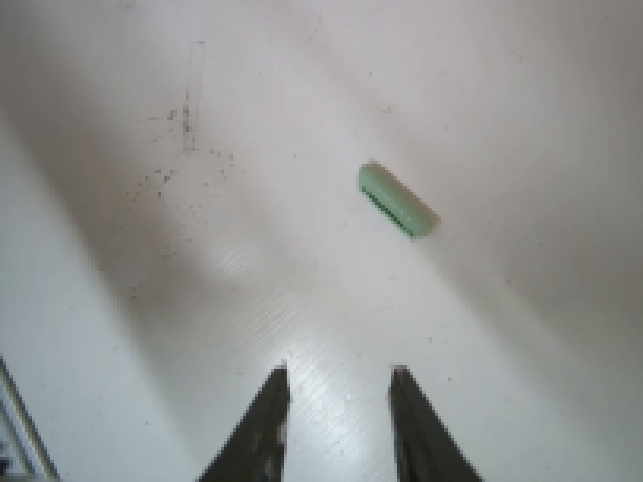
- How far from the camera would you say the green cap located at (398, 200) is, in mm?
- 185 mm or so.
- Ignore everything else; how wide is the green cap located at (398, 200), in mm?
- It's about 23 mm across.
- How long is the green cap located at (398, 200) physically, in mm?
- It's about 60 mm long.
